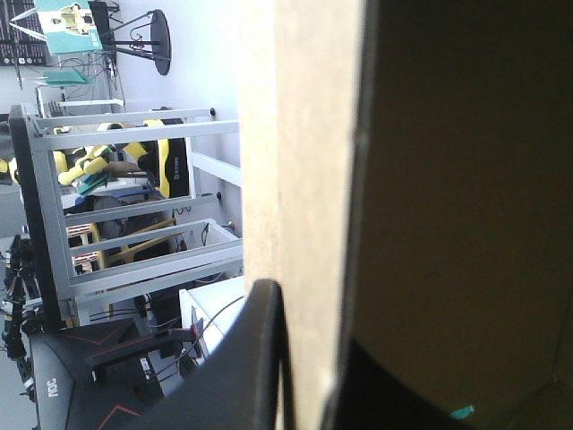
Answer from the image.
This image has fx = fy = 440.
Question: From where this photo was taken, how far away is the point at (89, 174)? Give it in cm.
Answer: Its depth is about 356.1 cm.

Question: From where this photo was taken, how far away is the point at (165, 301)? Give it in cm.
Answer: Its depth is about 241.4 cm.

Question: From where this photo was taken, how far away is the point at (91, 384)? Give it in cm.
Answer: Its depth is about 158.0 cm.

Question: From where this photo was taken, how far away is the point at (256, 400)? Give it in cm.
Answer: Its depth is about 6.4 cm.

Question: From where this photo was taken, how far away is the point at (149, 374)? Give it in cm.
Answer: Its depth is about 163.2 cm.

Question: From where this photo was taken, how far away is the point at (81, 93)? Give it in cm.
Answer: Its depth is about 528.9 cm.

